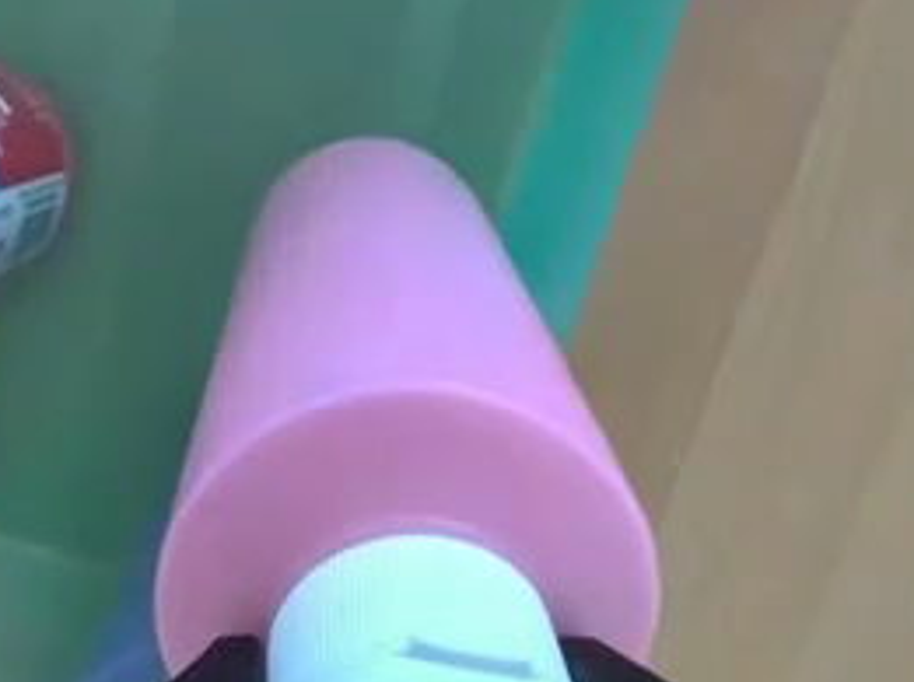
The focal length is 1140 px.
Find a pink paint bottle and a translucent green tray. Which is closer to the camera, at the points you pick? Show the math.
Pink paint bottle: pixel (407, 526), depth: about 10.6 cm
Translucent green tray: pixel (260, 5), depth: about 24.6 cm
Comparison: 10.6 < 24.6
Closer to the camera: pink paint bottle
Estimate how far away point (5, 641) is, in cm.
29.8
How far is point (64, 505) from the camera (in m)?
0.285
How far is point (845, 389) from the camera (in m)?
0.268
